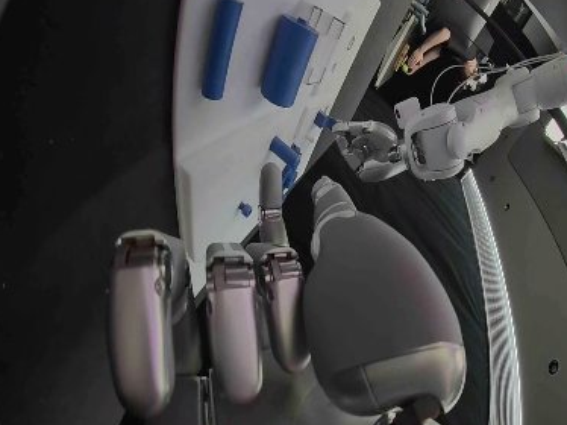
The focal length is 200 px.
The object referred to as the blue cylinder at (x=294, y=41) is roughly 6.0 cm long.
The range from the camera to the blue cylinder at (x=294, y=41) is 13.4 cm.
